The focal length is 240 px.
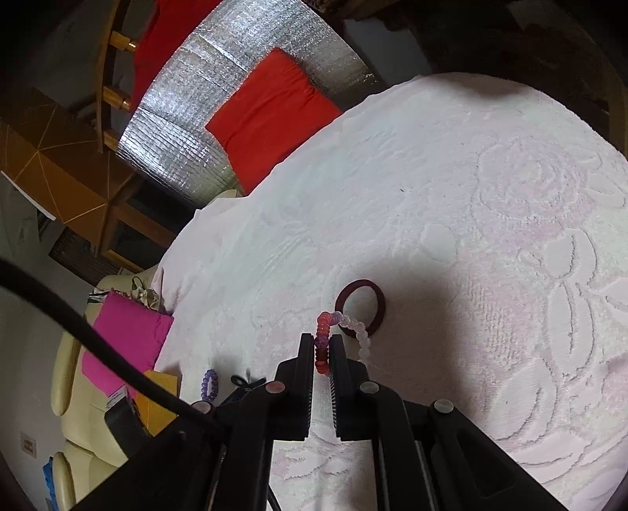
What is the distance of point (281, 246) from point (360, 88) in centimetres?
73.9

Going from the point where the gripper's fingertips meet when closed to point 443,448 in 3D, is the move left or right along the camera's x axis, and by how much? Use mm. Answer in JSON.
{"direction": "right", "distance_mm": 34}

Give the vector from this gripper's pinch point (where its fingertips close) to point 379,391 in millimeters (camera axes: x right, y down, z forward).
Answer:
(20, 3, -54)

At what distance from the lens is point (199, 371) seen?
36.6 centimetres

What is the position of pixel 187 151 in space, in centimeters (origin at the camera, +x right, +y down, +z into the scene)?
(-55.5, -53.5, 81.7)

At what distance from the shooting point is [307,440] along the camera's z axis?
0.173 metres

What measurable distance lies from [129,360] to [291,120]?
0.892 metres

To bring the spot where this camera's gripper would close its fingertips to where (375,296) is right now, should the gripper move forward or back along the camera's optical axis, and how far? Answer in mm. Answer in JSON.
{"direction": "forward", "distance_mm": 73}

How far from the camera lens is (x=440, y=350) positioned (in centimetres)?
14.5

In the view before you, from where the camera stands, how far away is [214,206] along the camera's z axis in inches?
25.77

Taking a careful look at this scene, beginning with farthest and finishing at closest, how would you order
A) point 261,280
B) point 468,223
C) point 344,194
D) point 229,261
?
1. point 229,261
2. point 261,280
3. point 344,194
4. point 468,223

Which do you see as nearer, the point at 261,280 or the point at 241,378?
the point at 241,378

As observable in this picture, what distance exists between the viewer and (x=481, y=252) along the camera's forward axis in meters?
0.151

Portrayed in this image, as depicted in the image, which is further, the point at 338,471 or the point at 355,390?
the point at 338,471

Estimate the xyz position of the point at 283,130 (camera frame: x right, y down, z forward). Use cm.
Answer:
(-9.9, -43.2, 61.4)

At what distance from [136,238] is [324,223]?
1.084 m

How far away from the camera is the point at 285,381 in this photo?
3.56 inches

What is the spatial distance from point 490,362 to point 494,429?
0.044 meters

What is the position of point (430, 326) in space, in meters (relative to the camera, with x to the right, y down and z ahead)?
(0.081, 0.035, 0.158)

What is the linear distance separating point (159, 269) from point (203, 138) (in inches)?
21.59

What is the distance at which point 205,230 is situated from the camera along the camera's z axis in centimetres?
63.6

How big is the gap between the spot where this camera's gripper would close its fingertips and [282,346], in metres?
0.129

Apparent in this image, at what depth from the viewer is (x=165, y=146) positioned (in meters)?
0.770

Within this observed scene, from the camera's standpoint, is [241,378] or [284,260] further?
[284,260]

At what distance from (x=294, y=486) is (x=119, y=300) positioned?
0.891 metres

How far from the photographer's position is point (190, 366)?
1.314 ft

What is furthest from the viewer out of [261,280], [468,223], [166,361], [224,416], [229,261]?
[166,361]
